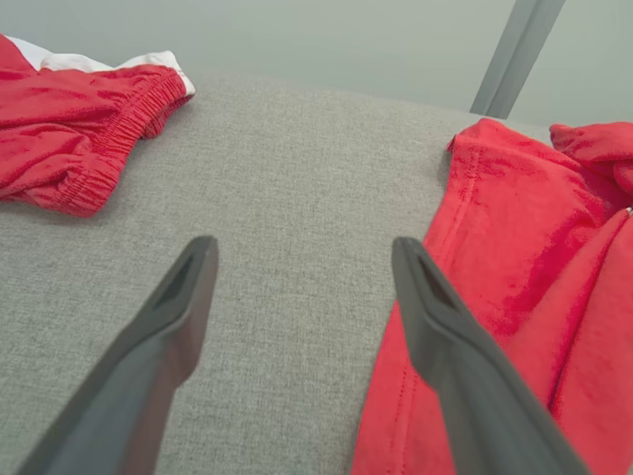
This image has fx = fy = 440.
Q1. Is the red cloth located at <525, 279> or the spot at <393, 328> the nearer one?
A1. spot at <393, 328>

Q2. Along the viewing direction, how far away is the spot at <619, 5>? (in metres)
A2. 0.656

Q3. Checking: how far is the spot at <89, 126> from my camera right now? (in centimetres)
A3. 24.7

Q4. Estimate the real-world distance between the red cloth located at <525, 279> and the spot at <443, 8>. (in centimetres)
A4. 55.9

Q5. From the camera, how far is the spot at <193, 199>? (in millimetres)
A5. 250

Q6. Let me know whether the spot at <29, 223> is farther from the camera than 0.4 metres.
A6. No

